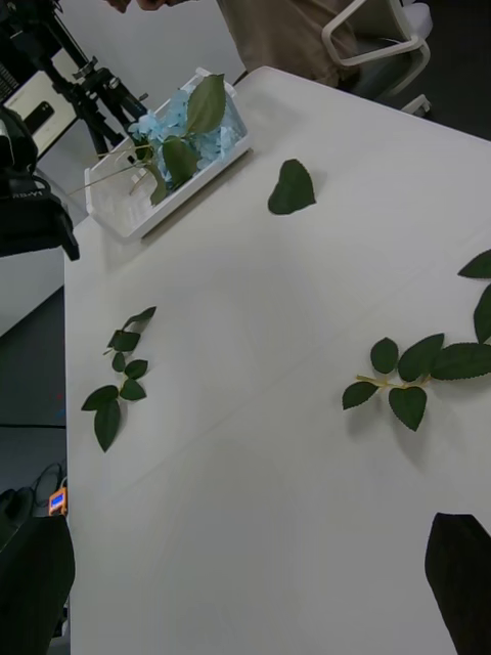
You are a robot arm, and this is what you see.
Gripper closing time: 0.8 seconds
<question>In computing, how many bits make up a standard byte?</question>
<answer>A standard byte is made up of eight bits.</answer>
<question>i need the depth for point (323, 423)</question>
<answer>16 in.</answer>
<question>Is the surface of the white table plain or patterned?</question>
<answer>Plain</answer>
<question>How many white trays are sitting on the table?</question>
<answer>One</answer>
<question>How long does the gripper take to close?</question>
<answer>The gripper takes 0.8 seconds to close.</answer>
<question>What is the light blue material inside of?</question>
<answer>A white tray</answer>
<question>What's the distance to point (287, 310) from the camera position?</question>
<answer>21 in.</answer>
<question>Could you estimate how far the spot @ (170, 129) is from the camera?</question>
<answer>33 in.</answer>
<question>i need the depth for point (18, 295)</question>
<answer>111 in.</answer>
